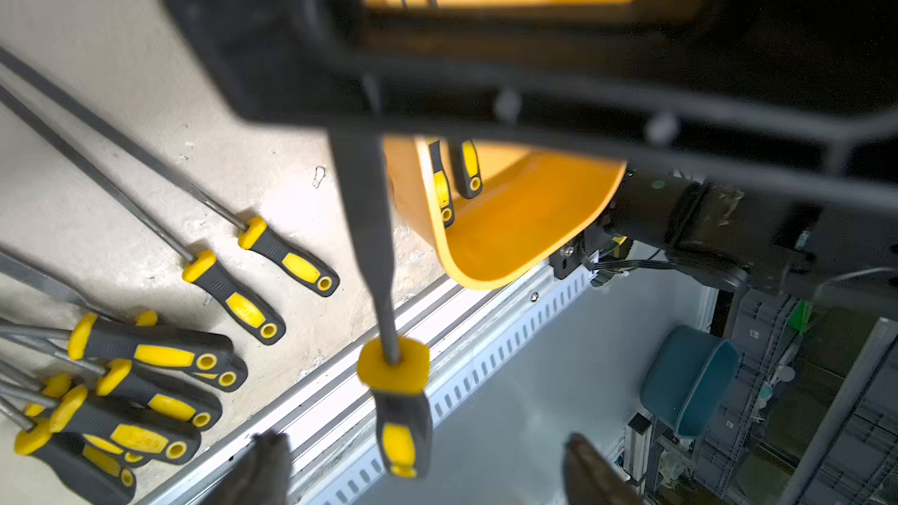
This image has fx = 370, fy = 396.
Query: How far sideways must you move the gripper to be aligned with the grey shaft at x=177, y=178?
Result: 108 millimeters left
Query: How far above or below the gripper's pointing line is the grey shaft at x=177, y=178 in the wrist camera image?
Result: 38 millimeters up
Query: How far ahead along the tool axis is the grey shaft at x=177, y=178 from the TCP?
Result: 93 millimeters
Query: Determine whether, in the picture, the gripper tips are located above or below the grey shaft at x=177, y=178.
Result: below
